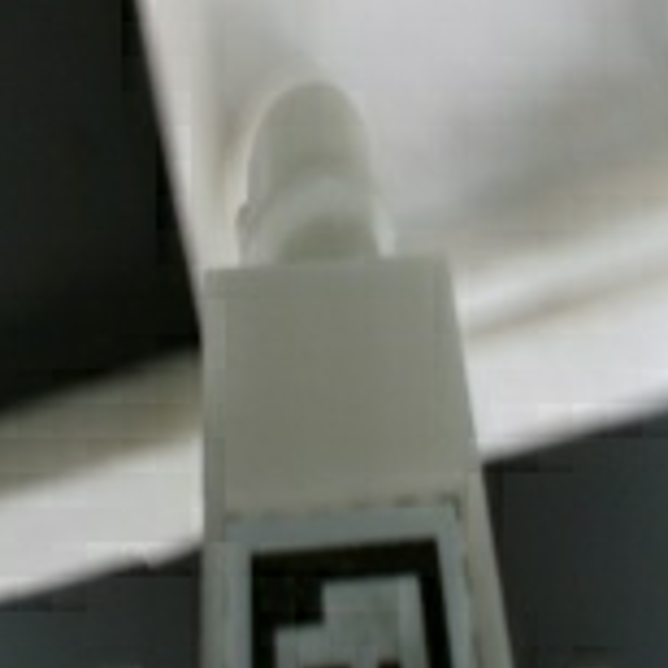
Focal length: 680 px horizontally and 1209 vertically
point (88, 284) camera distance: 17.8 cm
point (58, 80) distance from viewpoint: 16.1 cm
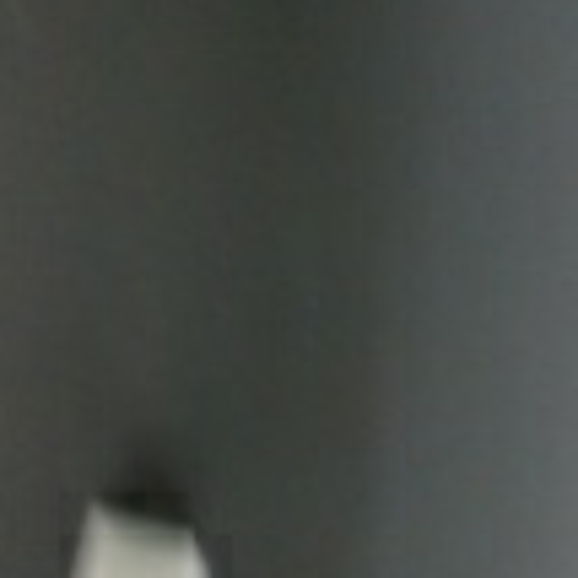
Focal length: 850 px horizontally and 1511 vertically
point (105, 153) camera distance: 16.0 cm
point (451, 234) distance from viewpoint: 15.9 cm
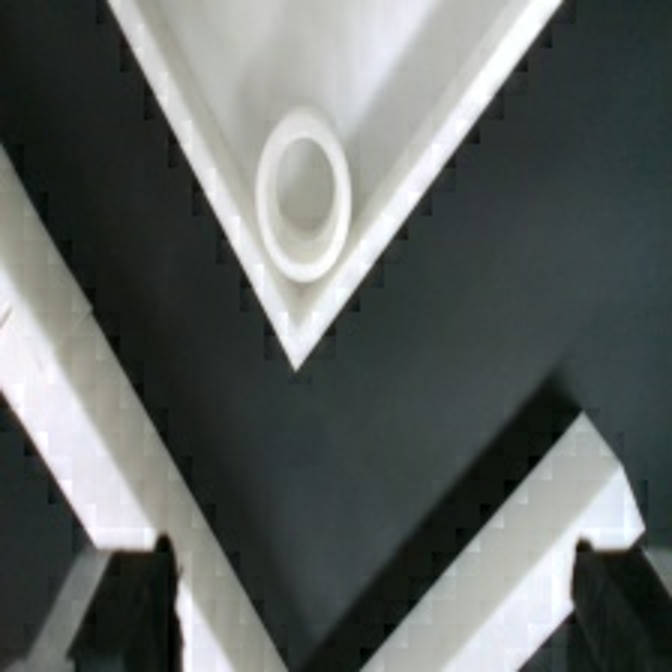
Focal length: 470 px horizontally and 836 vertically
point (334, 355) camera distance: 20.3 cm
point (343, 379) distance from viewpoint: 20.6 cm
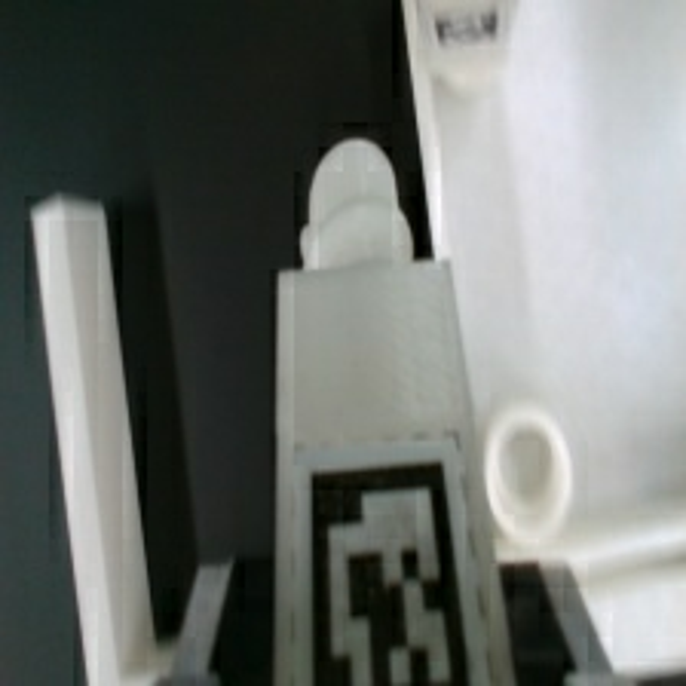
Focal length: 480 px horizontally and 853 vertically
point (7, 405) camera distance: 28.5 cm
point (124, 565) distance from viewpoint: 24.8 cm
